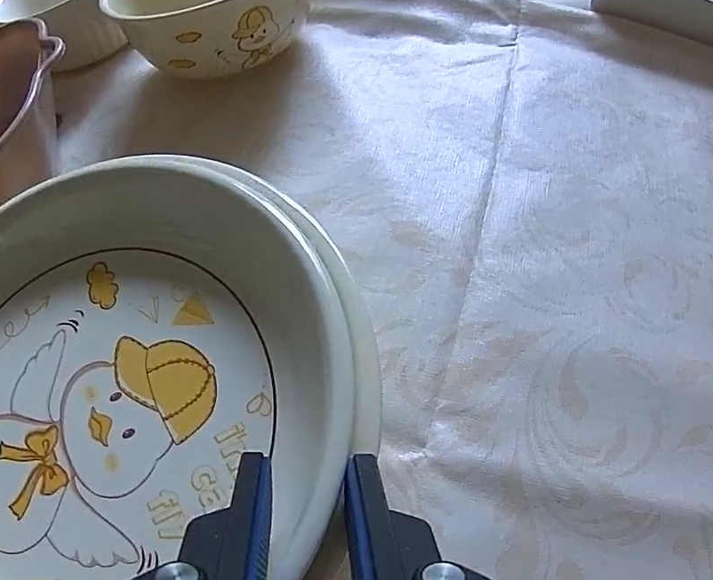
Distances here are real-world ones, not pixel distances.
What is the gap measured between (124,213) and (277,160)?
3.11 inches

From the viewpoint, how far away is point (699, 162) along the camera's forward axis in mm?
211

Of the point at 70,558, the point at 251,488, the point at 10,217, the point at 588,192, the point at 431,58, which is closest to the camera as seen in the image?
the point at 251,488

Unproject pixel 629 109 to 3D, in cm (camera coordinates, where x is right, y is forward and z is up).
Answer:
(13.2, 22.9, 8.8)

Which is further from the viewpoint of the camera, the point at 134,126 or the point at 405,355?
the point at 134,126

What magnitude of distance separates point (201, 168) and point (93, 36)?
0.197 m

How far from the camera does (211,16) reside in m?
0.211

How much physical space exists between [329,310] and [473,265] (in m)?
0.076

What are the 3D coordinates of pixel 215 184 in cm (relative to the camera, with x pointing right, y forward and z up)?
(-4.2, 15.8, 3.2)

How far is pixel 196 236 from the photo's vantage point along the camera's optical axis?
16.9cm

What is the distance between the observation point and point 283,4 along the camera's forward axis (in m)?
0.230

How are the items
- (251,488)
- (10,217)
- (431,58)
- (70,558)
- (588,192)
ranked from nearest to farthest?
(251,488), (70,558), (10,217), (588,192), (431,58)

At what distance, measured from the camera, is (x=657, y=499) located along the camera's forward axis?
0.144 meters

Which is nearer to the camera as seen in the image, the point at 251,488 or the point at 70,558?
the point at 251,488

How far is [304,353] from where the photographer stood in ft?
0.470

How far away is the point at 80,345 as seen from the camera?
167 mm

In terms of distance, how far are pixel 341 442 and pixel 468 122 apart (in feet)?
0.538

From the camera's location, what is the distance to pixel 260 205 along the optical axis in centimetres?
15.1

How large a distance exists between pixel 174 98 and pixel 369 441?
0.723 ft

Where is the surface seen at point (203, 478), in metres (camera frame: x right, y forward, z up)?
(-0.042, 0.141, -0.052)

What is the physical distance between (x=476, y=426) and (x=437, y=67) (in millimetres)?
176

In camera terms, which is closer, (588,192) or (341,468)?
(341,468)

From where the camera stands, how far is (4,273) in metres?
0.172
